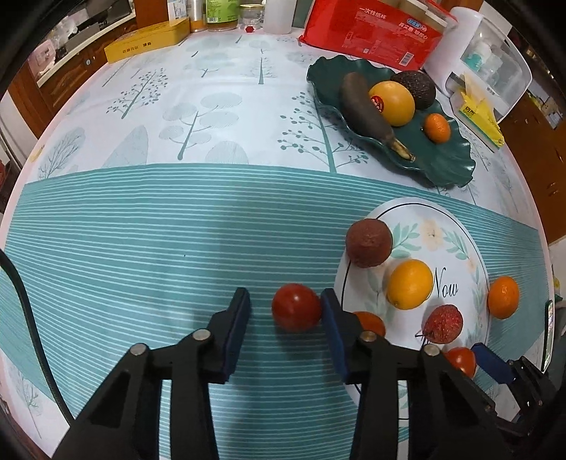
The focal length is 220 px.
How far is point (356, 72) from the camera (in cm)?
23.2
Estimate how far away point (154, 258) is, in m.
0.13
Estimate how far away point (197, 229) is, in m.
0.14
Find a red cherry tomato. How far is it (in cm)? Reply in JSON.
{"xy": [296, 307], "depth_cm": 10.7}
